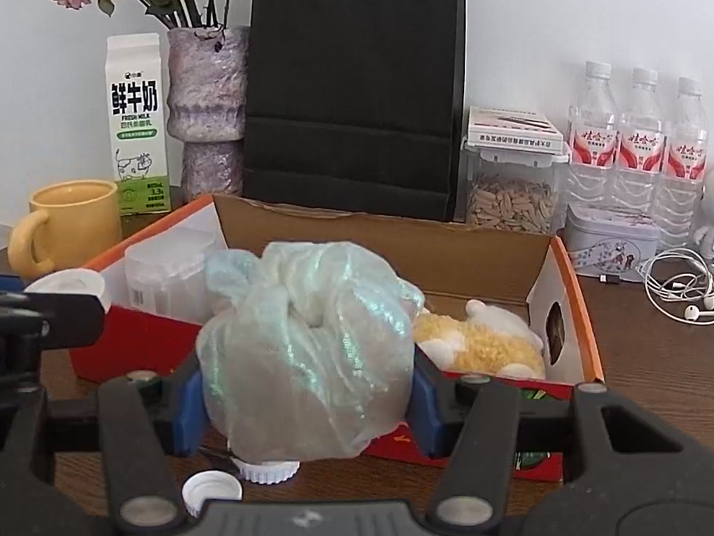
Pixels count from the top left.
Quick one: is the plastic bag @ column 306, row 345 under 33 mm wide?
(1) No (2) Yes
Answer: 1
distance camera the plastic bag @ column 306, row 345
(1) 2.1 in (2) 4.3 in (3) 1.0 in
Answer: 2
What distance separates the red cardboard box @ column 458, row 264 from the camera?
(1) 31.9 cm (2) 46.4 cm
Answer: 2
